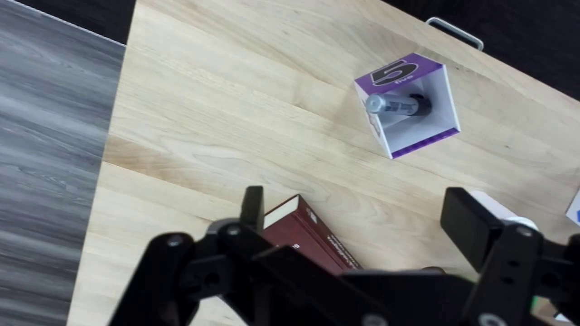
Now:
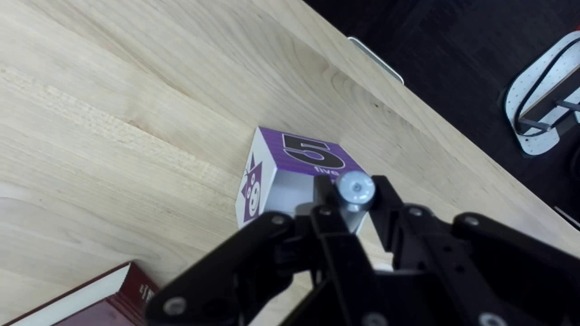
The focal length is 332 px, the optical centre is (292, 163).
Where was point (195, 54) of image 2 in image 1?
[331, 56]
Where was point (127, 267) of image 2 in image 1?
[296, 197]
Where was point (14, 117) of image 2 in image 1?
[237, 111]
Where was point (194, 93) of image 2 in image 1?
[332, 81]
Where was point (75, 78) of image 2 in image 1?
[267, 83]
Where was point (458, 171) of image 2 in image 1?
[535, 109]
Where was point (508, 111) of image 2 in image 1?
out of view
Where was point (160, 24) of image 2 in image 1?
[311, 43]
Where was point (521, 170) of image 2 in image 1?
out of view
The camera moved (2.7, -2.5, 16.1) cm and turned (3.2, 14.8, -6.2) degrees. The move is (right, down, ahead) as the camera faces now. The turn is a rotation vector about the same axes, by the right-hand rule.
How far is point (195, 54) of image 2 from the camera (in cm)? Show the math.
Same point in image 1: (331, 56)
Lens distortion: small
Without the rotation = (331, 56) rotated by (-3.2, -14.8, 6.2) degrees = (255, 76)
Parallax in x = 255 - 195 = 60 px
Pixels from centre = 255 - 292 = -37 px
Depth = (focal length × move right - pixels from centre × move ahead) / parallax = (332 × 2.7 - (-37) × 16.1) / 60 = (896.4 - (-595.7)) / 60 = 1492.1 / 60 = 24.9 cm
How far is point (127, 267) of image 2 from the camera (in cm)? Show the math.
Same point in image 1: (296, 197)
Lens distortion: small
Without the rotation = (296, 197) rotated by (-3.2, -14.8, 6.2) degrees = (203, 213)
Parallax in x = 203 - 127 = 76 px
Pixels from centre = 203 - 292 = -89 px
Depth = (focal length × move right - pixels from centre × move ahead) / parallax = (332 × 2.7 - (-89) × 16.1) / 76 = (896.4 - (-1432.9)) / 76 = 2329.3 / 76 = 30.6 cm
